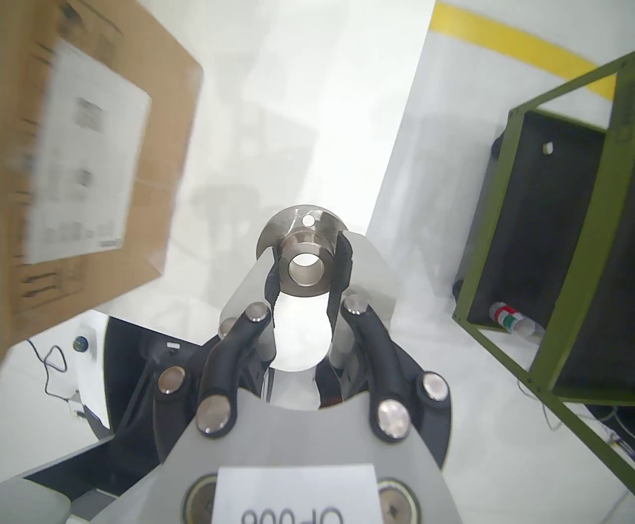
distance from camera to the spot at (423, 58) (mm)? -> 724 millimeters
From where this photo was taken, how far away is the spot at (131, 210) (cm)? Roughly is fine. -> 21 centimeters
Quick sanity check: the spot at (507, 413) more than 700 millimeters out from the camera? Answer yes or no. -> Yes
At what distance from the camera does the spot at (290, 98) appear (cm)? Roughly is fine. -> 23 centimeters
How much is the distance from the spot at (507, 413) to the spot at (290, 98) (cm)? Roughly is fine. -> 138 centimeters
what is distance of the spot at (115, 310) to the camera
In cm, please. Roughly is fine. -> 30 centimeters
